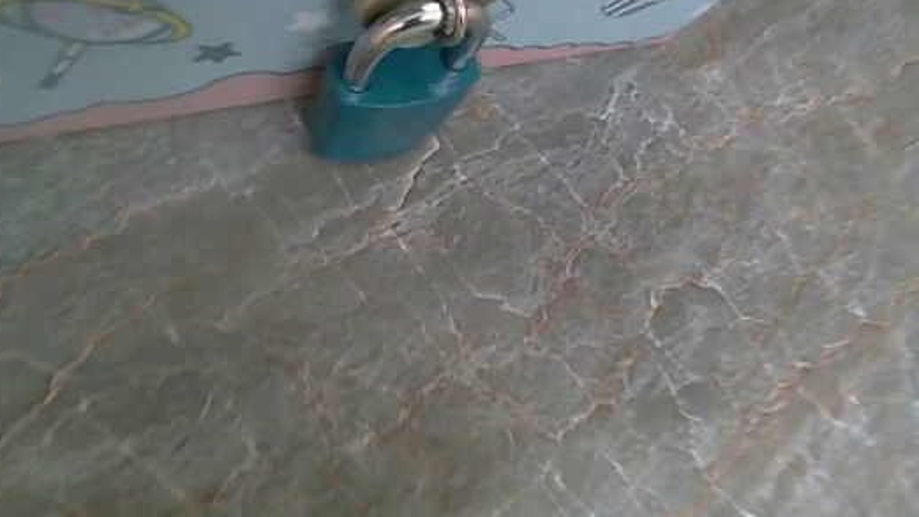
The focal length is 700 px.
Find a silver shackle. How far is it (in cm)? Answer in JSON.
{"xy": [422, 18], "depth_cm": 8.9}
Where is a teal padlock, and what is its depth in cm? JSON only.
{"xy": [394, 85], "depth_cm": 10.7}
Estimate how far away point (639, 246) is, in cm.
15.2
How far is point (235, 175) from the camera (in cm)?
11.9
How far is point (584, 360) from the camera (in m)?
0.143
